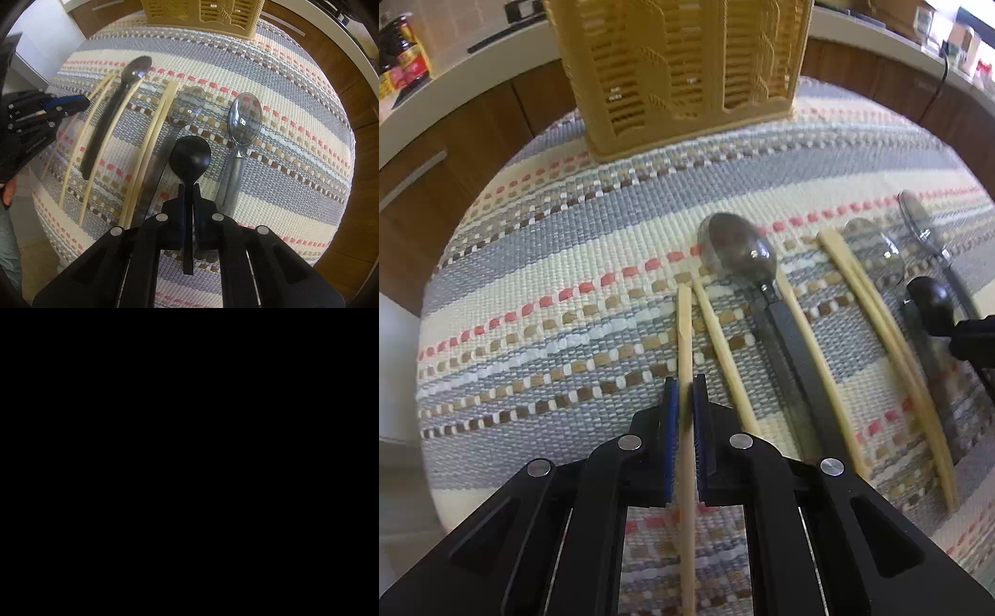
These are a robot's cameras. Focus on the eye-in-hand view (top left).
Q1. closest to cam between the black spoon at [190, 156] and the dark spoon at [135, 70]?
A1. The black spoon.

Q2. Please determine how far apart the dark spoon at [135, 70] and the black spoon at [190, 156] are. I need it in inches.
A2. 5.4in.

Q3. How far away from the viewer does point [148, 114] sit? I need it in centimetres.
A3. 14.8cm.

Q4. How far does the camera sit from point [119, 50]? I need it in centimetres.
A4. 16.9cm.

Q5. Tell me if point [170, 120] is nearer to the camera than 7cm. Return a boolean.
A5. False

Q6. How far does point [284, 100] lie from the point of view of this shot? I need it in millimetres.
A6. 146mm.

